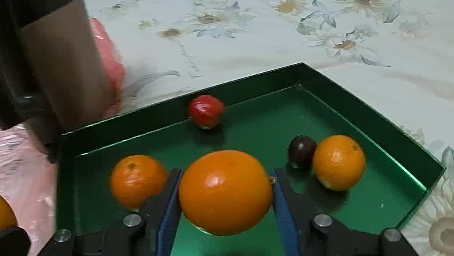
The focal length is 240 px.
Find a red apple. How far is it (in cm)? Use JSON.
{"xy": [206, 111], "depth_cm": 23.3}
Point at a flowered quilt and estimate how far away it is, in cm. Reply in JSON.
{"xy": [424, 70], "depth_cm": 30.0}
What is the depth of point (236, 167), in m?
0.097
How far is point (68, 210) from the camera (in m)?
0.156
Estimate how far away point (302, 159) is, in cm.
19.0
